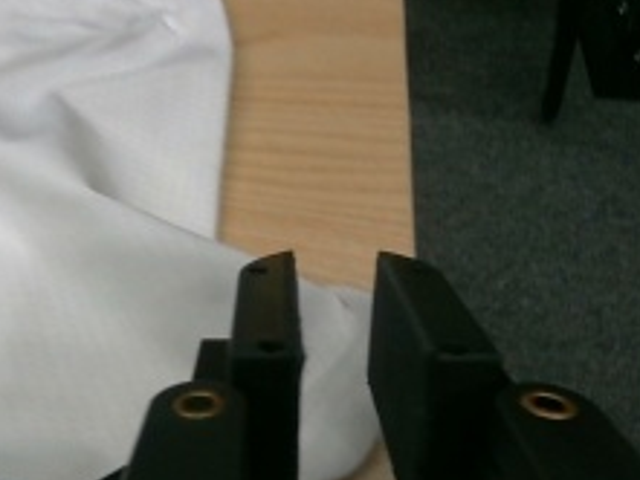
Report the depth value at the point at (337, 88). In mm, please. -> It's about 199 millimeters away.
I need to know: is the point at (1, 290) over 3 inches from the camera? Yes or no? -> Yes
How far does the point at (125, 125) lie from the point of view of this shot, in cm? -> About 18.3 centimeters.
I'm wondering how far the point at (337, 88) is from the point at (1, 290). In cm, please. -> Roughly 11.4 centimeters.
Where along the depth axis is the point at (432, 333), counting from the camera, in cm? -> 7.9 centimeters, roughly.
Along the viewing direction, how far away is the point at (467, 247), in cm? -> Maybe 98.3 centimeters.
